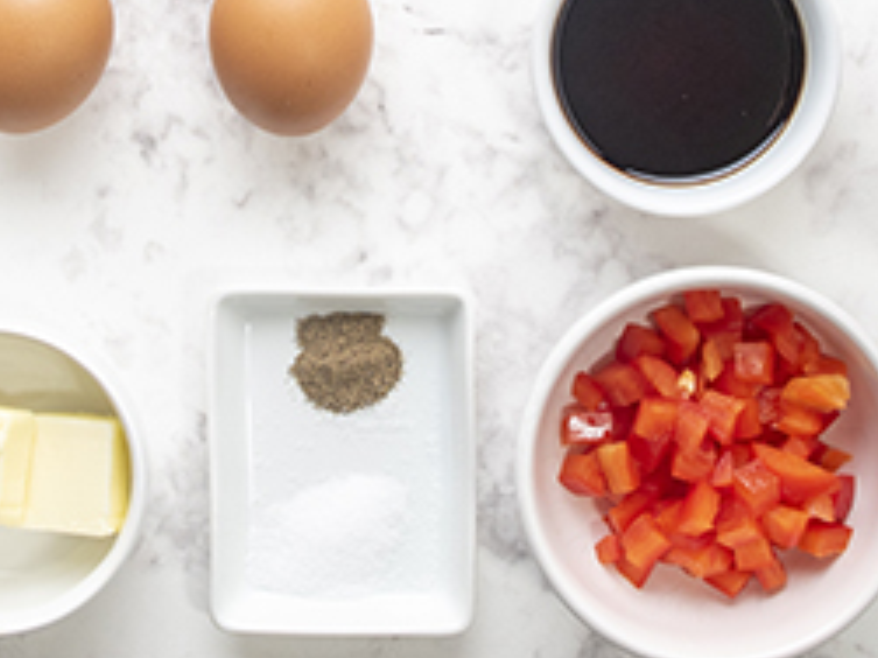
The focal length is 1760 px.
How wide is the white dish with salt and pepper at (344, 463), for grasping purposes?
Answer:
I'd estimate 7.8cm.
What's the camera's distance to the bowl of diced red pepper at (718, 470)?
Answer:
Approximately 49.6cm.
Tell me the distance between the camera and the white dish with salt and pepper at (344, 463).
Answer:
It's about 52.4cm away.
